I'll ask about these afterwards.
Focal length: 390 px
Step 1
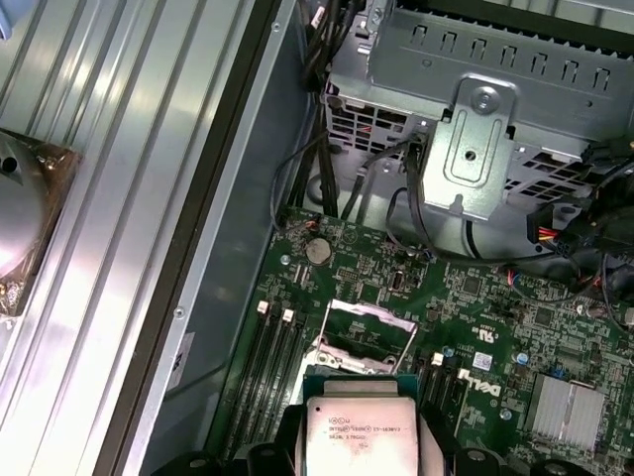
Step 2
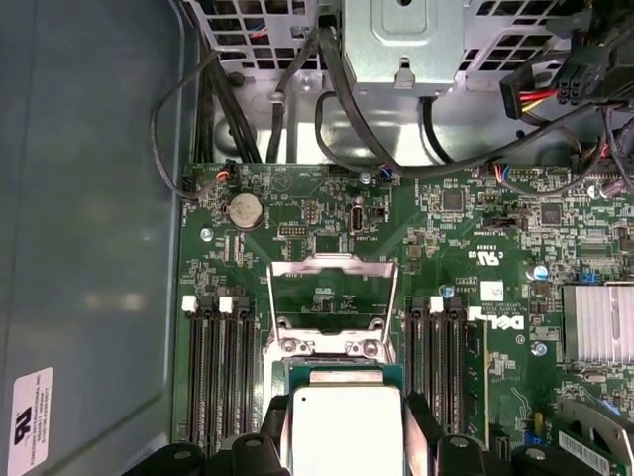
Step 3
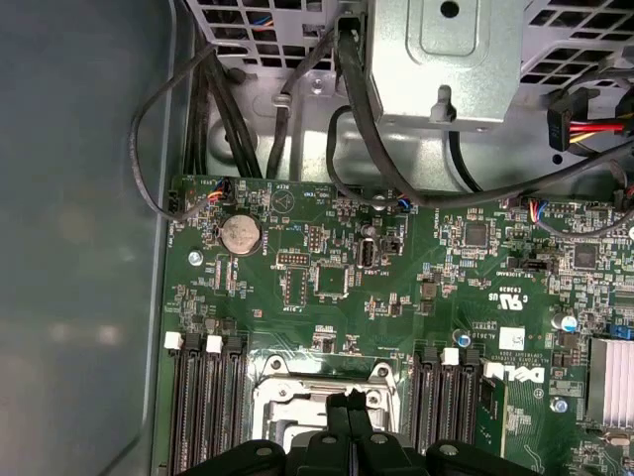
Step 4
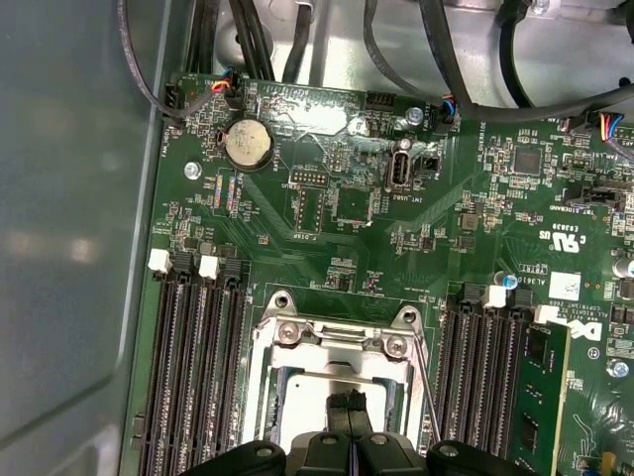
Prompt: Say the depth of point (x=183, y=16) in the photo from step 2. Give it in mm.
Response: 235

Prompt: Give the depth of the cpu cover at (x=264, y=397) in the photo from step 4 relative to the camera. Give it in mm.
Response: 169

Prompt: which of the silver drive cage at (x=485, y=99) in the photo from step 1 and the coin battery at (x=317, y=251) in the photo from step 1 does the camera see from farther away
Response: coin battery

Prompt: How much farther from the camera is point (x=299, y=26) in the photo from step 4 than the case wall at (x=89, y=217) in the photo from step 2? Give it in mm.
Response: 39

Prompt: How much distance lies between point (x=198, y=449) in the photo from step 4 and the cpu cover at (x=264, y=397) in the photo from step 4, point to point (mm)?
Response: 37

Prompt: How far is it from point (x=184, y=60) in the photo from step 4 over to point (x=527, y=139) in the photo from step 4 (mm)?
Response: 161

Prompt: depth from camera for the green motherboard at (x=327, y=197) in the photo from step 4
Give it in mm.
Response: 173

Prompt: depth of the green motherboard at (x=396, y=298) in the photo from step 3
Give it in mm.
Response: 205

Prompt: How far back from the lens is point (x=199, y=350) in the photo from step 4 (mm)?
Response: 170

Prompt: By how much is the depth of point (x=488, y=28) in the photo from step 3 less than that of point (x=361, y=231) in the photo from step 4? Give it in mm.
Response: 47

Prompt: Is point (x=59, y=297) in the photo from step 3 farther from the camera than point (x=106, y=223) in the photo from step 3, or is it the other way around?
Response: point (x=106, y=223) in the photo from step 3

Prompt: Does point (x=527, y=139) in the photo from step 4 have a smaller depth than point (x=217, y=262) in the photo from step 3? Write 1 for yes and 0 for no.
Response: 1

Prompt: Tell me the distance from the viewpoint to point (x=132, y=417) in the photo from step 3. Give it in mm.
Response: 187

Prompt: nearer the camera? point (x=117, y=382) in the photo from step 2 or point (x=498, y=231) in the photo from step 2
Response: point (x=117, y=382) in the photo from step 2

